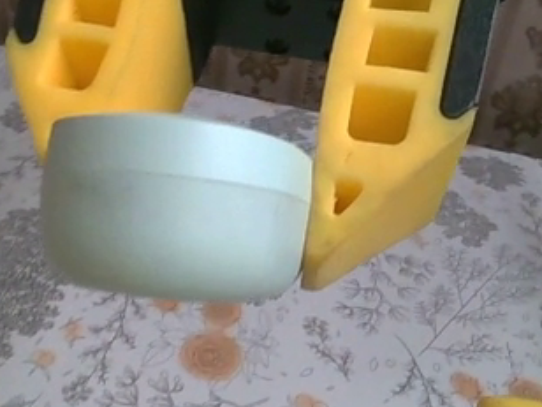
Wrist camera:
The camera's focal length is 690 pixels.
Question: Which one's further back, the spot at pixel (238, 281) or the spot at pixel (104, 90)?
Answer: The spot at pixel (104, 90)

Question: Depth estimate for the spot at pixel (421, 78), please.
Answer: 11.9 centimetres

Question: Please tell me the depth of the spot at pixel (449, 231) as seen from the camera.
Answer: 58.0 centimetres

